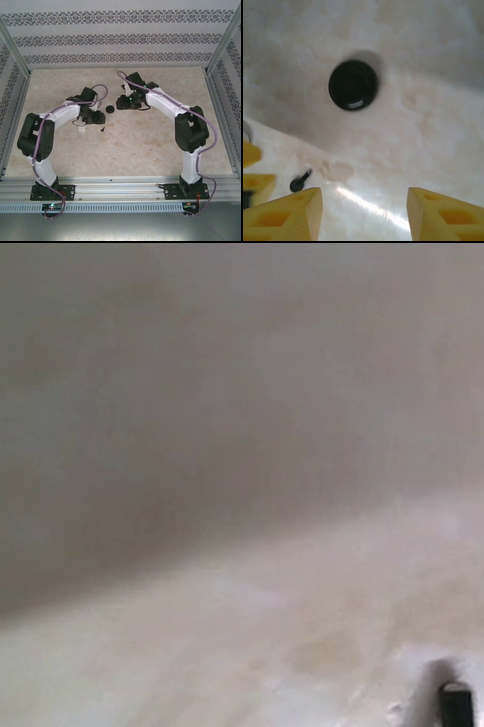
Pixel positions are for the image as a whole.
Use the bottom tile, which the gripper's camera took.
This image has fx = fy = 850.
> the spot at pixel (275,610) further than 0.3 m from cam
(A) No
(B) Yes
A
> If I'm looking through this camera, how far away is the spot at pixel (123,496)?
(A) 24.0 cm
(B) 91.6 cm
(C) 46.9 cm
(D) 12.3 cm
D
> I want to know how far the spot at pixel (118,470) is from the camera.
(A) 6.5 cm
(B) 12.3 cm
B
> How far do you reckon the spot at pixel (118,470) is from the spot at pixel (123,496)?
0.4 cm
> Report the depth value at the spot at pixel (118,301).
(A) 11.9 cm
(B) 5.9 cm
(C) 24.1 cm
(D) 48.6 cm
A
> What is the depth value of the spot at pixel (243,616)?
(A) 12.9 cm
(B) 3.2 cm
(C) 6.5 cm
A
